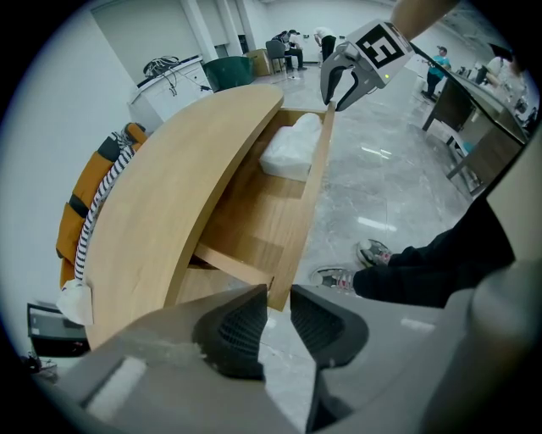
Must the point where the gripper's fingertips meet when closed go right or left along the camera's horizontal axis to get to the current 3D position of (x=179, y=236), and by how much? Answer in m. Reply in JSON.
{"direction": "left", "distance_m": 0.103}

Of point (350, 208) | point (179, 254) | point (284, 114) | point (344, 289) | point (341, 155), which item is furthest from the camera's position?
point (341, 155)

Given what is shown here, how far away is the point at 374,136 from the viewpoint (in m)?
0.69

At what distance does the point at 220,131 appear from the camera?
6.87 inches

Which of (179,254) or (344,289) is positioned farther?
(344,289)

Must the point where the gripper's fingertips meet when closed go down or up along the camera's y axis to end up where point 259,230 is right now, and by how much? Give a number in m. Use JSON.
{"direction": "up", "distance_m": 0.039}

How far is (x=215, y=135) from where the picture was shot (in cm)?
17.3

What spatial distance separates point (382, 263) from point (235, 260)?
49.9 cm

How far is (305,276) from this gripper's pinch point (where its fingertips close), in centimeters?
40.2

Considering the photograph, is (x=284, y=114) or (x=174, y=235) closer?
(x=174, y=235)

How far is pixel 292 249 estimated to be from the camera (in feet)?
0.40

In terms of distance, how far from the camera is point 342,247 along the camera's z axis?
47.9cm

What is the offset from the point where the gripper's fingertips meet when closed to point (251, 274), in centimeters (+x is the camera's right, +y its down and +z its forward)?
(-3.2, 0.3, 2.0)

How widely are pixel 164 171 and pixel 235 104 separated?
0.689 ft

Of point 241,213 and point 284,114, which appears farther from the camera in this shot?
point 284,114

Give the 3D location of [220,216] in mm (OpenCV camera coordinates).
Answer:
(-93, -8, 211)

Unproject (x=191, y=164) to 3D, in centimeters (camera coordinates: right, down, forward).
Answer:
(-11.7, -8.0, 15.3)

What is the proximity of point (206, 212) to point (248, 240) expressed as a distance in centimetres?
8.2

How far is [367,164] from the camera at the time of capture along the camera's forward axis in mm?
608

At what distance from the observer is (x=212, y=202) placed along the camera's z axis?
0.421ft

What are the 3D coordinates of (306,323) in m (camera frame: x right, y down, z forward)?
(0.025, 0.081, 0.085)

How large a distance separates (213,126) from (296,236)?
0.785 feet

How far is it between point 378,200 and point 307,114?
569 millimetres

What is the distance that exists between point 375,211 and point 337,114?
37.31 inches

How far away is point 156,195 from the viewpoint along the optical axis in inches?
5.80

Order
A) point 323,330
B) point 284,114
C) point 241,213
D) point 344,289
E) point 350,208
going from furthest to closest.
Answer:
point 350,208, point 344,289, point 284,114, point 241,213, point 323,330

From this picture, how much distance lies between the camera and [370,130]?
0.72 m
